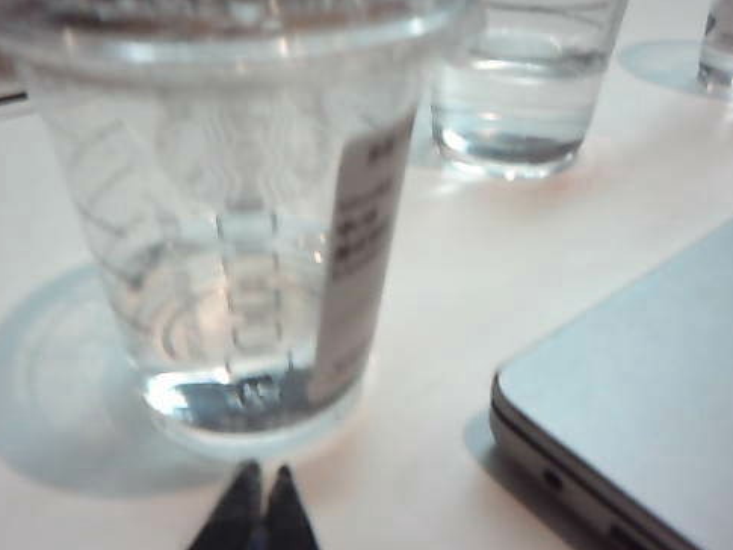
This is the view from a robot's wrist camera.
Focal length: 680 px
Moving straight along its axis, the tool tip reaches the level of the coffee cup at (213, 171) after 1.7 inches.
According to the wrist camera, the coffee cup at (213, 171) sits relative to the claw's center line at 1.1 inches up.
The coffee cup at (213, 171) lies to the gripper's left.
